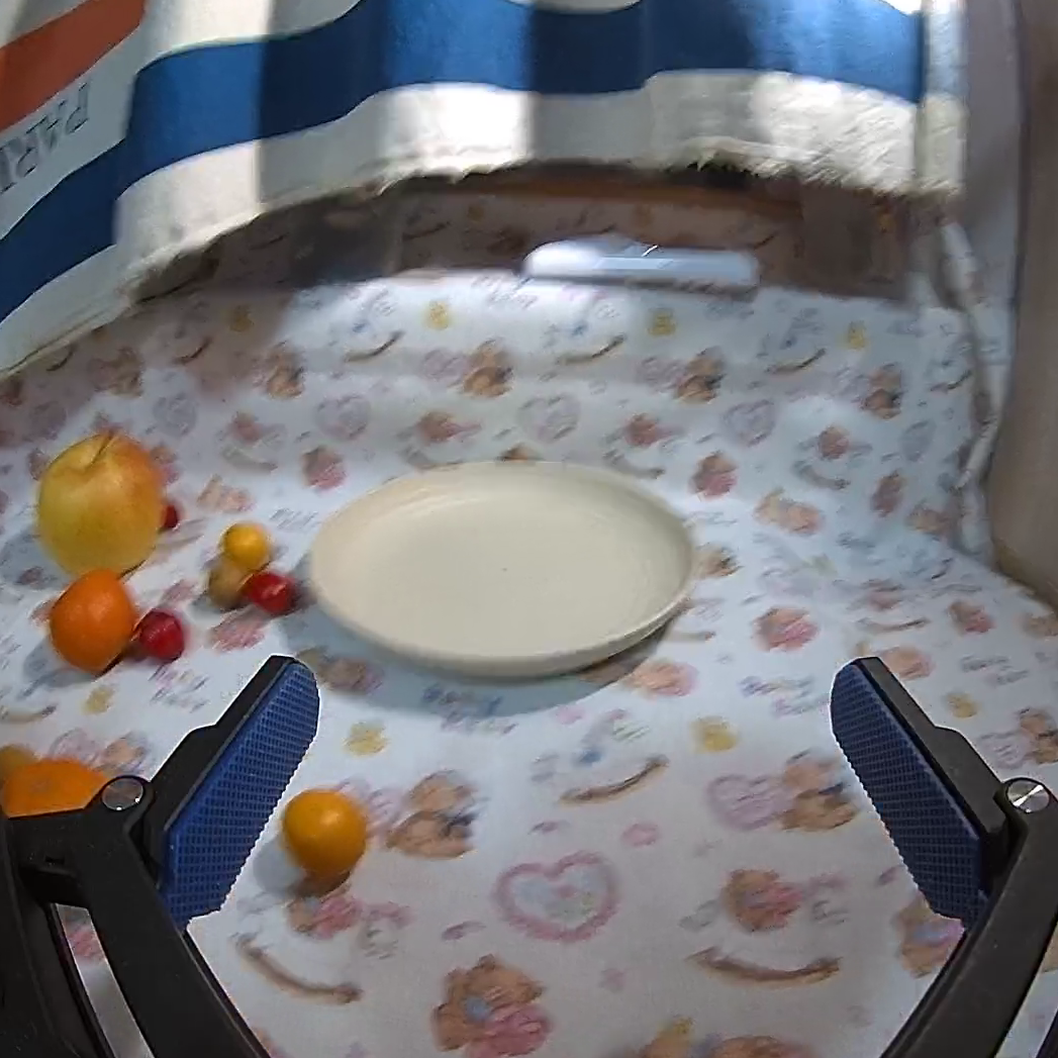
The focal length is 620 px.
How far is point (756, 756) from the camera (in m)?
0.21
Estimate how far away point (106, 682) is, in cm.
21.3
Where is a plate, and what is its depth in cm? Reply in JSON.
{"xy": [483, 568], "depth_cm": 31.9}
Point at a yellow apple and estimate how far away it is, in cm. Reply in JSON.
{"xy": [101, 499], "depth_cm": 26.6}
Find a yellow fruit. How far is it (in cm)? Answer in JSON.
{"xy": [325, 828], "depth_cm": 14.6}
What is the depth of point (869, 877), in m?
0.15
